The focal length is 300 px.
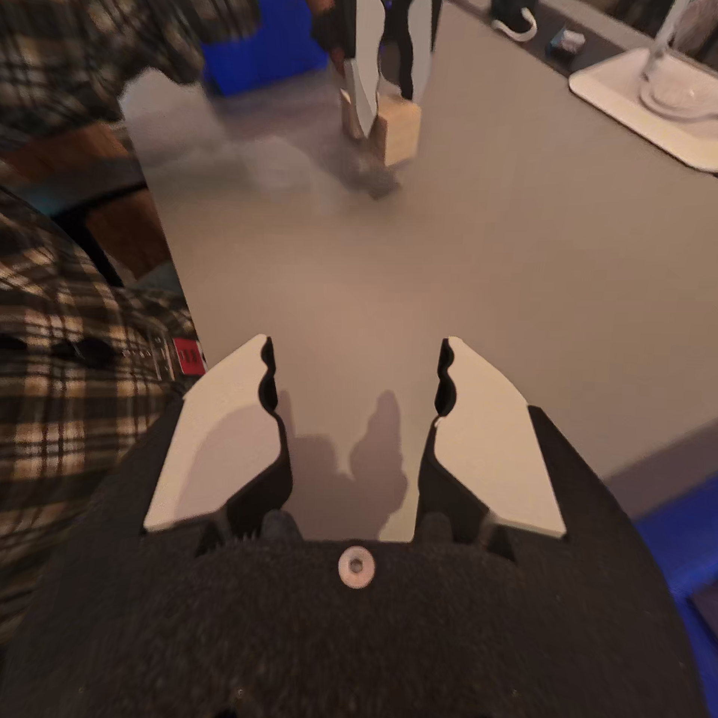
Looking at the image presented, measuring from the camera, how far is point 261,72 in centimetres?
43.2

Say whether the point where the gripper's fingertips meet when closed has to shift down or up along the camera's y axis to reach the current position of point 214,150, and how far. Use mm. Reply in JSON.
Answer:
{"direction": "up", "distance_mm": 266}

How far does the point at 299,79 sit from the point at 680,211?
1.723 ft

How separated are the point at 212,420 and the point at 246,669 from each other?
0.180 ft

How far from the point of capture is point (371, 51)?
9.56 inches

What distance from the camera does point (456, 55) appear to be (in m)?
0.46

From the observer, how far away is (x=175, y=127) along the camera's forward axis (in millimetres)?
420

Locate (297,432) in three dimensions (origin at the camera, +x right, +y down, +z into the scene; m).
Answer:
(-0.051, 0.060, 0.247)

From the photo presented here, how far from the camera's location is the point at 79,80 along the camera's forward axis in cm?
29.4

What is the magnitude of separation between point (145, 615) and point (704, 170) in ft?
1.89

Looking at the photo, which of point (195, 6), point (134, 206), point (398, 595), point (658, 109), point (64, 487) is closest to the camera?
point (398, 595)

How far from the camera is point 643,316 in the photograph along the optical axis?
27.3cm

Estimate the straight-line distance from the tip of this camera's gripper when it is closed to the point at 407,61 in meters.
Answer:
0.29

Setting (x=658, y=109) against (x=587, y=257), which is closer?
(x=587, y=257)

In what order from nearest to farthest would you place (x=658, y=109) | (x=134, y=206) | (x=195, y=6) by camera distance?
(x=195, y=6), (x=658, y=109), (x=134, y=206)

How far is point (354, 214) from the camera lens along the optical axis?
34.1 centimetres

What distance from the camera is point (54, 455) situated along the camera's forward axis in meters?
0.24

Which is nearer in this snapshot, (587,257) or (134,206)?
(587,257)

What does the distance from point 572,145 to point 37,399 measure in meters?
0.61

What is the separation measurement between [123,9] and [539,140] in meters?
0.45

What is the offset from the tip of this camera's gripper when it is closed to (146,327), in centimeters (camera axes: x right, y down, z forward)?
(-26.4, -3.0, 23.0)

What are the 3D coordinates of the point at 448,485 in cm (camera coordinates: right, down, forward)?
(2.0, 2.8, 6.7)

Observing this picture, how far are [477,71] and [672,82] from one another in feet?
0.82

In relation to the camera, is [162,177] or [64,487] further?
[162,177]

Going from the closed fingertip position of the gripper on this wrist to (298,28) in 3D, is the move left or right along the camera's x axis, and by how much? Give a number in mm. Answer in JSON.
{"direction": "left", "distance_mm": 81}

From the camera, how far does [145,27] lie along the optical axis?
0.933 ft

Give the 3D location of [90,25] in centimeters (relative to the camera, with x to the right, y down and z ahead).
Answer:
(-24.2, -30.0, 27.1)
